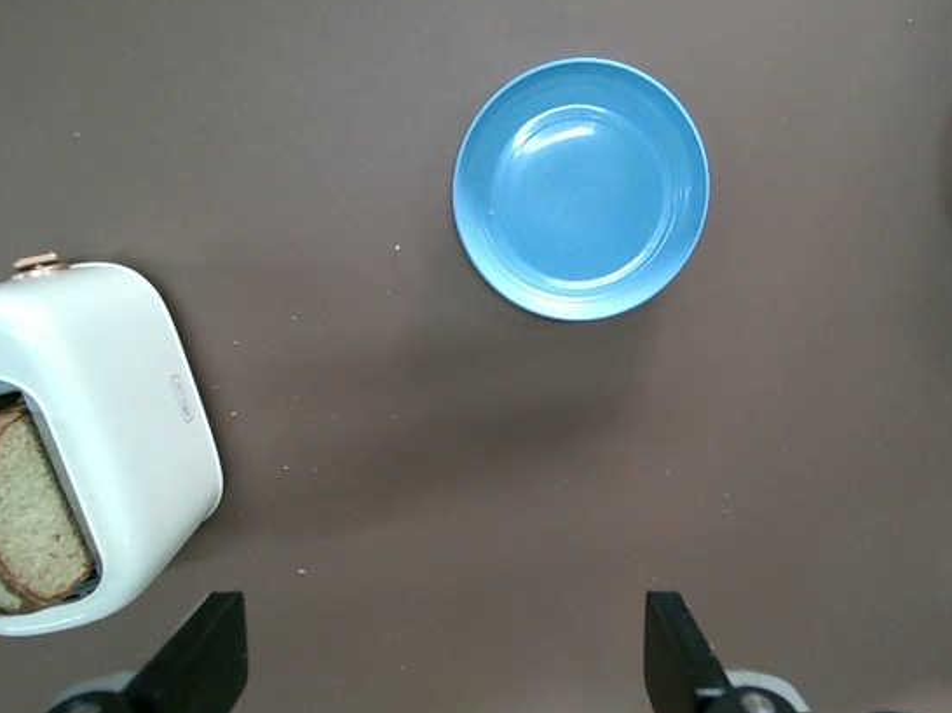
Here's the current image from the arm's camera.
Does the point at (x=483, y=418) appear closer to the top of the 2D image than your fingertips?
Yes.
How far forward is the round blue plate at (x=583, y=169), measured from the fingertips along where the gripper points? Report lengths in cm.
38.5 cm.
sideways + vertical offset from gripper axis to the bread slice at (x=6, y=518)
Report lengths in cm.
Left: 25.5 cm and down: 4.9 cm.
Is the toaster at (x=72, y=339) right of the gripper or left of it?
Left.
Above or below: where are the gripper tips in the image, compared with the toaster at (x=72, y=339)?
Below.
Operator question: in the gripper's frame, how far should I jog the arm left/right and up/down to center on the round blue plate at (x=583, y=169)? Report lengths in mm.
Right: 83 mm and up: 169 mm.
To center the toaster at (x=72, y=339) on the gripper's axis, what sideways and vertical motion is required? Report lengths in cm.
Left: 24.8 cm and up: 4.5 cm.
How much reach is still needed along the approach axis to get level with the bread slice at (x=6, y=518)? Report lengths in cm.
19.8 cm.
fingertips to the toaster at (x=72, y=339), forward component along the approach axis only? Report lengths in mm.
254 mm.
